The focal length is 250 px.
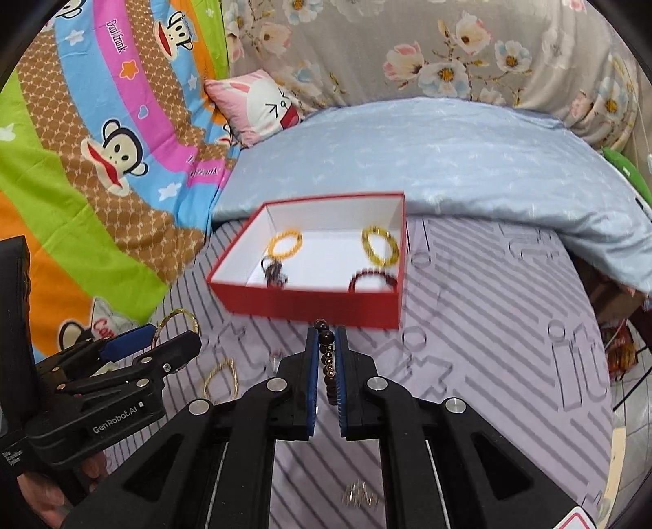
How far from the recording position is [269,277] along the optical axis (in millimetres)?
352

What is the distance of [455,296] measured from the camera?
0.878ft

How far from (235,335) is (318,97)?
1.104 m

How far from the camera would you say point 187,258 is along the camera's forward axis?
47.9cm

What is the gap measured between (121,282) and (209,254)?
7.27 inches

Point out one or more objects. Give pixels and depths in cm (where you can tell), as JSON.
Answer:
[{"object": "light blue quilt", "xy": [448, 155], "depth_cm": 46.8}, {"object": "pink pillow", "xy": [261, 106], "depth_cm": 80.6}, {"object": "red box", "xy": [310, 303], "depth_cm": 25.7}, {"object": "bright cartoon blanket", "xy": [82, 163]}, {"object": "dark bead bracelet", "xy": [327, 366]}]

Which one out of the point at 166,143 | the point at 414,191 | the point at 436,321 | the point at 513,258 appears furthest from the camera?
the point at 166,143

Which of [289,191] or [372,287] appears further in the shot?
[289,191]

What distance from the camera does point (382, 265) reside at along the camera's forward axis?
330 millimetres

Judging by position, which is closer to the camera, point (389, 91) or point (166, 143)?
point (166, 143)

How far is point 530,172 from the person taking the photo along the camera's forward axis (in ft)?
1.233

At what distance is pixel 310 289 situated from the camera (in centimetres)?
23.8

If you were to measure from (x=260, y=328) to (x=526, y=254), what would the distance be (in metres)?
0.379

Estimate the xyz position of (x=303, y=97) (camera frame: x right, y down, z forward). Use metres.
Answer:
(-0.111, -0.820, 0.963)

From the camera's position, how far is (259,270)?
38.3 centimetres

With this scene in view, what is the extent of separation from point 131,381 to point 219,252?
389 millimetres

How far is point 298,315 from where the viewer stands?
284mm

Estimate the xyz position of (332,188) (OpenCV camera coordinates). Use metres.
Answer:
(0.009, -0.157, 0.447)
